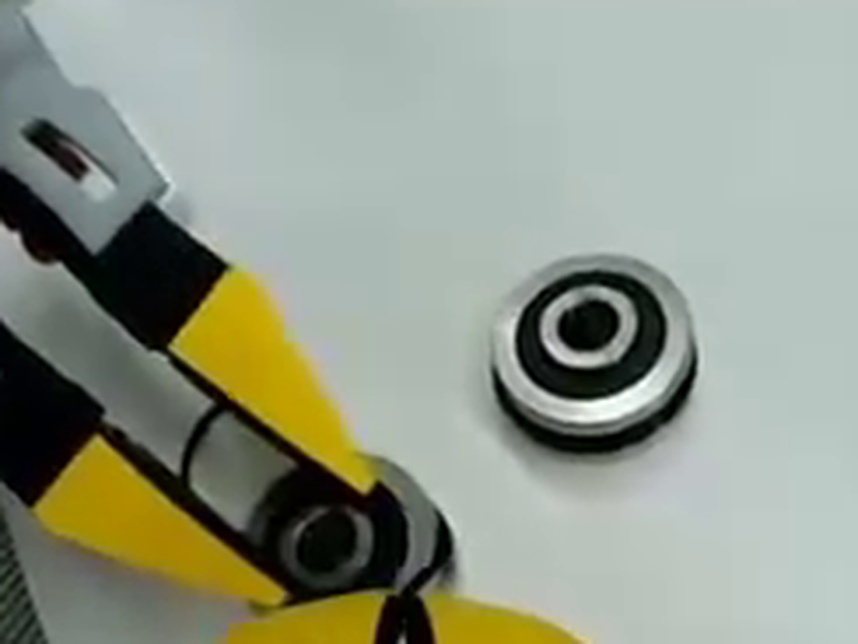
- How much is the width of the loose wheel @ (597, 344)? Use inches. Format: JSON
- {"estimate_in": 1.7}
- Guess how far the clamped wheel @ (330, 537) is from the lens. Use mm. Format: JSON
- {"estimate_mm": 135}
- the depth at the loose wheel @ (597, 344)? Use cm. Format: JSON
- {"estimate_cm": 14.5}
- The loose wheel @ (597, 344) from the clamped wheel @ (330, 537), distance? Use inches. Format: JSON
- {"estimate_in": 2.6}
